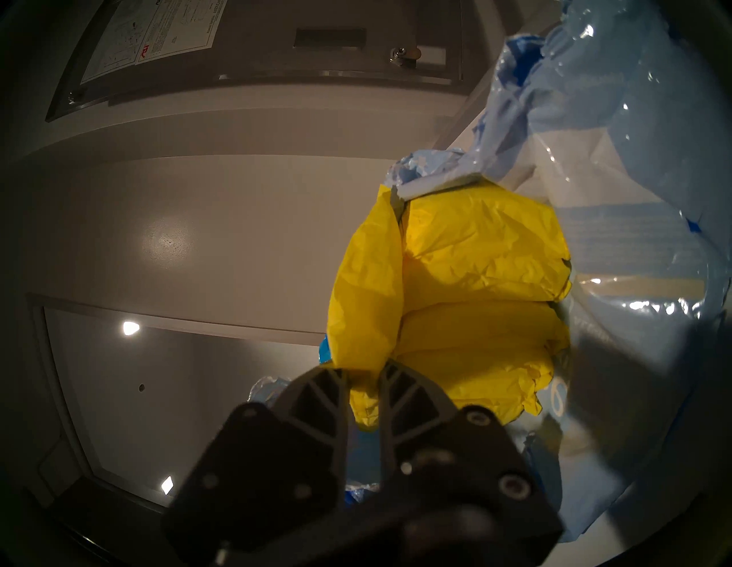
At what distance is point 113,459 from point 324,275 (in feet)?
7.586

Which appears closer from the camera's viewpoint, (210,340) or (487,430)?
(487,430)

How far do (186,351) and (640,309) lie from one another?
2.810 m

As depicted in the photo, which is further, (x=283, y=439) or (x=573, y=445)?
(x=573, y=445)

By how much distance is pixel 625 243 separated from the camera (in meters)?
0.065

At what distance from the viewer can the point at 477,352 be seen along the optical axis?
12.9 centimetres

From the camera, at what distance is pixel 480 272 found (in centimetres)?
11.9

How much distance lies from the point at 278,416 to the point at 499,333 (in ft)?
0.338

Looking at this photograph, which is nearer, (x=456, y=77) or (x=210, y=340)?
(x=456, y=77)

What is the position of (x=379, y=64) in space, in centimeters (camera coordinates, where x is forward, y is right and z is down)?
(29.4, 1.6, -25.7)

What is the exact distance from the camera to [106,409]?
1539mm

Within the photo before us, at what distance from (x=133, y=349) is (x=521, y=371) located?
2.453 m

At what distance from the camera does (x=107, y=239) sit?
27.46 inches

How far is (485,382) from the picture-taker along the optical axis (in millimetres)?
130

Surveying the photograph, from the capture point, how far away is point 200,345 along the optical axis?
7.821ft

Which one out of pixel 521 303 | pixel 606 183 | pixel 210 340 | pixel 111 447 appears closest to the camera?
pixel 606 183

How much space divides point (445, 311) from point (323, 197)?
595mm

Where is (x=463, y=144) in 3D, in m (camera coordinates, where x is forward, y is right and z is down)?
(0.323, 0.120, -0.171)

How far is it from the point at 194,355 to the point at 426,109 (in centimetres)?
269.7

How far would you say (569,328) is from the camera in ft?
0.385

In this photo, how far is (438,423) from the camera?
3.00 inches

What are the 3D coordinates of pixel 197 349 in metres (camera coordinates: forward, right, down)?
(2.361, -1.511, 0.586)

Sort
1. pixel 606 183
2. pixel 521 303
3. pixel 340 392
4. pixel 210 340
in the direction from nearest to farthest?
pixel 606 183
pixel 340 392
pixel 521 303
pixel 210 340
